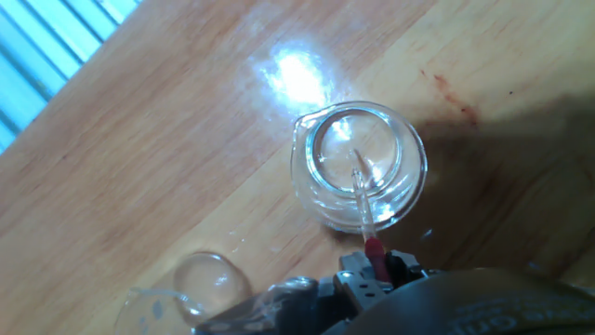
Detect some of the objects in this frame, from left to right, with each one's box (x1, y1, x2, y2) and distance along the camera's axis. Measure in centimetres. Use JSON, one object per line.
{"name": "clear glass beaker", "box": [115, 252, 252, 335], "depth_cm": 38.0}
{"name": "clear glass beaker", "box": [291, 101, 428, 233], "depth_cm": 33.7}

